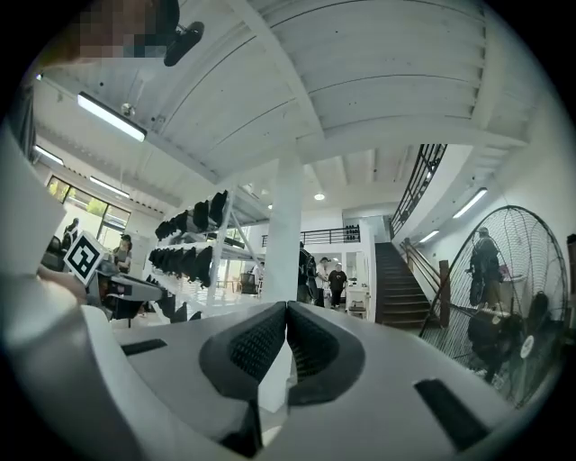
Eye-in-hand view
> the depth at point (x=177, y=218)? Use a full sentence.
From where the picture was taken, point (x=177, y=218) is about 1.168 metres away.
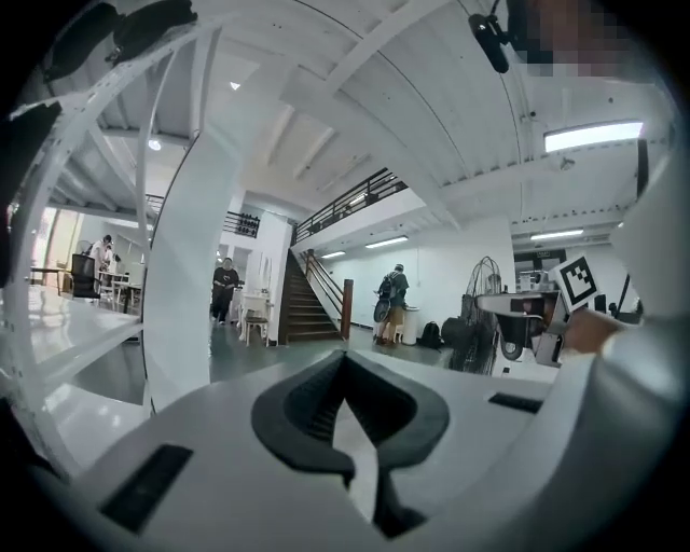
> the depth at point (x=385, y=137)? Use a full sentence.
From where the picture was taken, point (x=385, y=137) is about 1.340 metres away.
